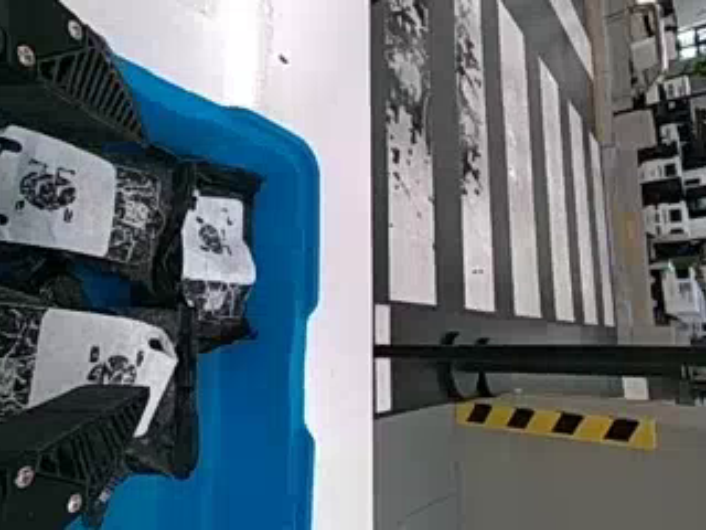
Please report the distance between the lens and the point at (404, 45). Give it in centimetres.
228
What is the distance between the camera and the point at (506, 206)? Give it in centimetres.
313
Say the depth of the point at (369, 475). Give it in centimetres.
49
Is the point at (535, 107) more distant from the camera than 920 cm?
Nope.
